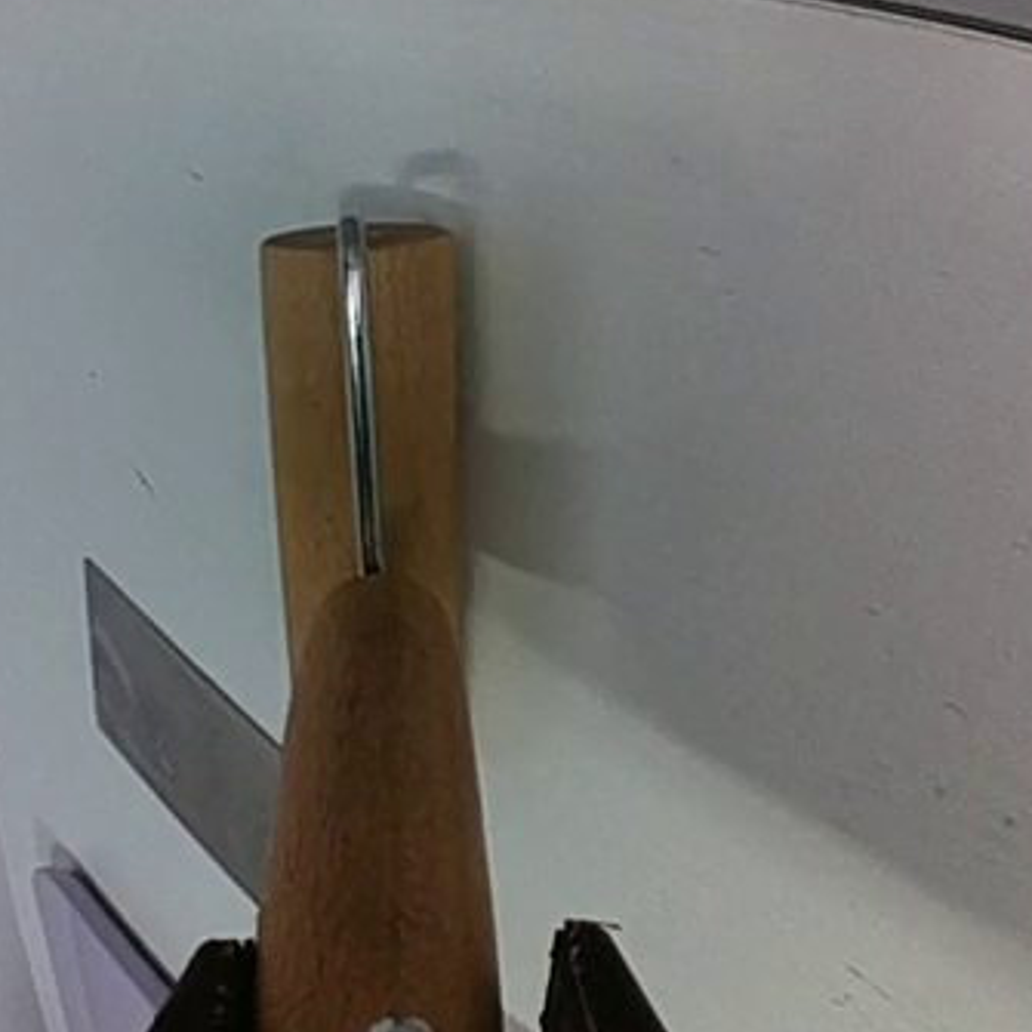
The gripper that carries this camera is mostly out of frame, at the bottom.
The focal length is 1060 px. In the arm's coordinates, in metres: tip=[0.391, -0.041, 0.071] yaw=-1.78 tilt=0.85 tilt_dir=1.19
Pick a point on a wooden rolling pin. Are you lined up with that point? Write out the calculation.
Wooden rolling pin: pixel (374, 722)
Going straight down, the gripper lands at: (794, 691)
Gap right in the image ~ -0.020 m
Gap up in the image ~ 0.015 m (measured parallel to the ground, though from here the point appears below the landing spot)
Image right, in the arm's axes = (cos(yaw), sin(yaw)) = (cos(-1.78), sin(-1.78)) = (-0.208, -0.978)
Image up, in the arm's axes = (-sin(yaw), cos(yaw)) = (0.978, -0.208)
Move = gap right * image right + gap up * image up = -0.020 * (-0.208, -0.978) + 0.015 * (0.978, -0.208) = (0.019, 0.016) m
Target = tip + move = (0.391, -0.041) + (0.019, 0.016) = (0.410, -0.025) m
Distance to move = sqrt(0.019**2 + 0.016**2) = 0.025 m
Lined up (within 0.02 m)? 0.025 >= 0.02, so no
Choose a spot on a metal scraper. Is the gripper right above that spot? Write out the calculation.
Metal scraper: pixel (170, 740)
Going straight down, the gripper lands at: (794, 691)
Gap right in the image ~ -0.189 m
Gap up in the image ~ -0.103 m
Image right, in the arm's axes = (cos(yaw), sin(yaw)) = (cos(-1.78), sin(-1.78)) = (-0.208, -0.978)
Image up, in the arm's axes = (-sin(yaw), cos(yaw)) = (0.978, -0.208)
Move = gap right * image right + gap up * image up = -0.189 * (-0.208, -0.978) + (-0.103) * (0.978, -0.208) = (-0.061, 0.206) m
Target = tip + move = (0.391, -0.041) + (-0.061, 0.206) = (0.330, 0.165) m
Distance to move = sqrt((-0.061)**2 + 0.206**2) = 0.215 m
Lined up (within 0.02 m)? 0.215 >= 0.02, so no
